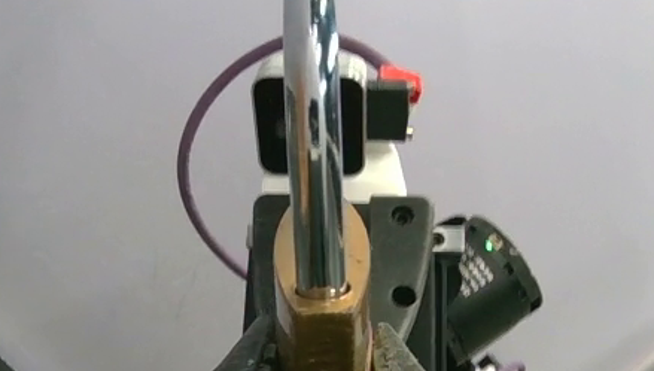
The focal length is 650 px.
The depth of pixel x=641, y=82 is 73.7cm.
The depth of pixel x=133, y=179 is 74.5cm.
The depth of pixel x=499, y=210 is 75.5cm.
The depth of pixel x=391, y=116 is 24.9cm.
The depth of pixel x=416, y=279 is 20.3cm.
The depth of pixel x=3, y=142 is 74.2cm.
